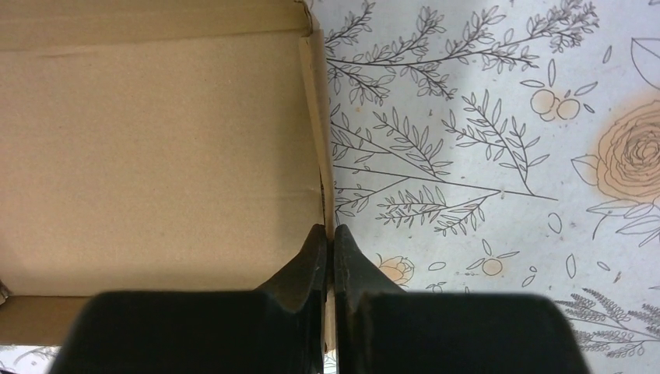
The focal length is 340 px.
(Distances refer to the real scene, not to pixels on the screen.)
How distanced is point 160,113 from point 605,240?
0.204 meters

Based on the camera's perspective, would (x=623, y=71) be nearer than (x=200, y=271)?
Yes

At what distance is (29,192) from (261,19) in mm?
145

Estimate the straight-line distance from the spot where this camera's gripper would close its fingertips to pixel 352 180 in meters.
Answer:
0.025

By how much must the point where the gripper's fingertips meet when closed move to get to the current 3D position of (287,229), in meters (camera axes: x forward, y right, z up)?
(0.014, -0.021, 0.000)

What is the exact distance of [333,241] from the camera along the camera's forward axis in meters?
0.121

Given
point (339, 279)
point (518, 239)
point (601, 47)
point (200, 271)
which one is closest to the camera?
point (339, 279)

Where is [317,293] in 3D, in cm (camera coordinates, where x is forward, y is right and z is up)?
(7.6, -0.3, -2.3)

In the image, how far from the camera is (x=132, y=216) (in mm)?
167

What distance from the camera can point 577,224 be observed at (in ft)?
0.484

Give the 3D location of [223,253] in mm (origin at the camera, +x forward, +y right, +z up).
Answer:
(172, -56, -32)

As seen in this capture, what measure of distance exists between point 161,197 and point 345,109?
0.319ft

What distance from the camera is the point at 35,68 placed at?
0.142 m

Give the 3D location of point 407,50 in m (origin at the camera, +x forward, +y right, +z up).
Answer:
(0.131, 0.029, 0.055)

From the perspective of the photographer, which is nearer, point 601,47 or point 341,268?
point 341,268

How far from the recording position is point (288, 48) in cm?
13.2

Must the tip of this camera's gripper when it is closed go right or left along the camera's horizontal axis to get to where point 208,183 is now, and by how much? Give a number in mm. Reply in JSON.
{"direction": "left", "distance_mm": 57}

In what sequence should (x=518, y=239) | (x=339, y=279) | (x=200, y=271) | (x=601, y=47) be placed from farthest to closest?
(x=200, y=271)
(x=518, y=239)
(x=601, y=47)
(x=339, y=279)

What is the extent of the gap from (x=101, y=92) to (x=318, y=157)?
0.098 metres

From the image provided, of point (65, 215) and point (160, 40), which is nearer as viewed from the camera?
point (160, 40)

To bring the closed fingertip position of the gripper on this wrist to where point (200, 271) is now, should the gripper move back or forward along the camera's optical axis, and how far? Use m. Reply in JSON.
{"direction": "forward", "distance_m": 0.028}

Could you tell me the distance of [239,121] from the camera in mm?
144

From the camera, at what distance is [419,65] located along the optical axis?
132 millimetres

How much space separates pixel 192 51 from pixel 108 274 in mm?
132

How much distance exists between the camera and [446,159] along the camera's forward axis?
0.474 ft

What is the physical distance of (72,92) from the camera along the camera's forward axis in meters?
0.145

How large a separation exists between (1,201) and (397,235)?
0.199 metres
